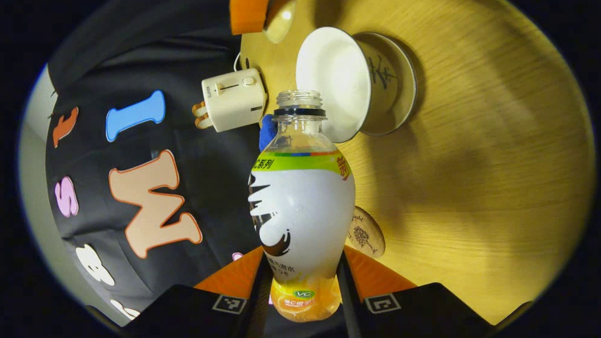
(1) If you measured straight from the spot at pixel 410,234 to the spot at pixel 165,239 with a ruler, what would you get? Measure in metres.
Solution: 0.697
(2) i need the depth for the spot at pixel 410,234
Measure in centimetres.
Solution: 16.8
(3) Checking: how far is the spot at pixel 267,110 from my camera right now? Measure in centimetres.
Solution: 51.5
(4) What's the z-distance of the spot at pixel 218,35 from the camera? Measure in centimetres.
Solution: 61.9
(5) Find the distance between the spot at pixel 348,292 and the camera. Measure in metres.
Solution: 0.078
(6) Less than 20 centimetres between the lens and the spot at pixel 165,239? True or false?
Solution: false
